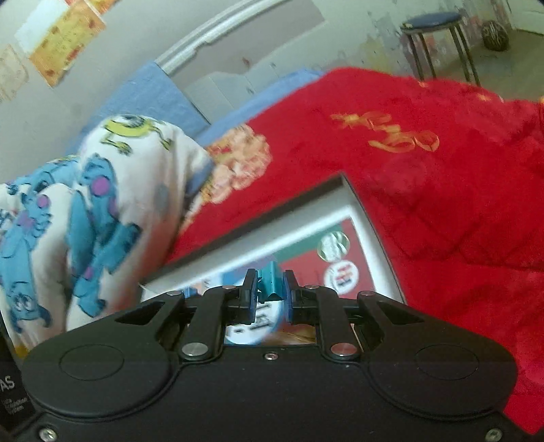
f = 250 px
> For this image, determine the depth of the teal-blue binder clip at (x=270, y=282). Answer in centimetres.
Approximately 12.4 centimetres.
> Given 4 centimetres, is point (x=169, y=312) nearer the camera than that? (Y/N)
N.
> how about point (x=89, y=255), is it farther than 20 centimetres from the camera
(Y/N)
Y.
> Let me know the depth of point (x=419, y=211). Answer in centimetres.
Approximately 17.9 centimetres.
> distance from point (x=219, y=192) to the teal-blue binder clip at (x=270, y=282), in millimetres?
Approximately 331 millimetres.
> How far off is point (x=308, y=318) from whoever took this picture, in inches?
Approximately 3.6 inches.
